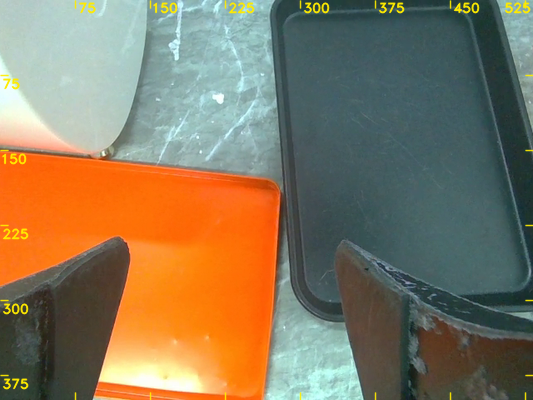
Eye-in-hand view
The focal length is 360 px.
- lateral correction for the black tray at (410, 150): Right
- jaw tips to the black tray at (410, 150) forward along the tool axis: 18.9 centimeters
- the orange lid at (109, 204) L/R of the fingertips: Left
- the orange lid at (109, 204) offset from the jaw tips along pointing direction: 13.5 centimeters
